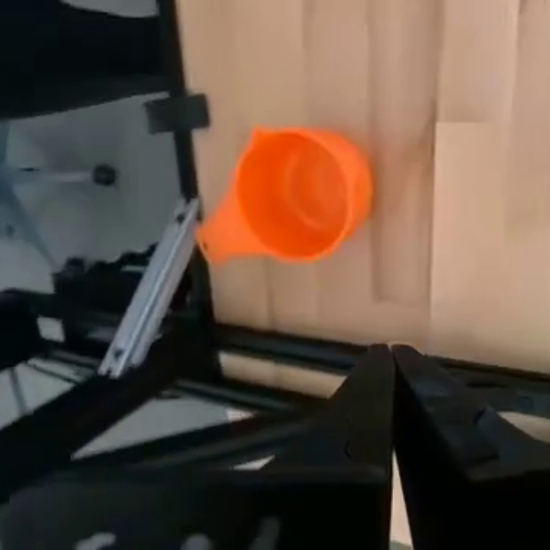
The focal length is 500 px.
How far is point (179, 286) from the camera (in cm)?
41.7
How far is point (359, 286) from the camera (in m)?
0.370
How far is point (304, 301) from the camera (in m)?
0.395
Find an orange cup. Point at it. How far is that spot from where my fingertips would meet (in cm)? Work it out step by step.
Where the fingertips would meet: pixel (394, 362), depth ≈ 10.9 cm
Orange cup: pixel (295, 205), depth ≈ 35.5 cm
Forward = object depth - fingertip depth = 35.5 - 10.9 = 24.6 cm
Right of the fingertips ≈ -4.7 cm
Down from the fingertips ≈ -7.0 cm
Total distance = √(forward² + right² + down²) = √(24.6² + (-4.7)² + (-7.0)²) = 26.0 cm
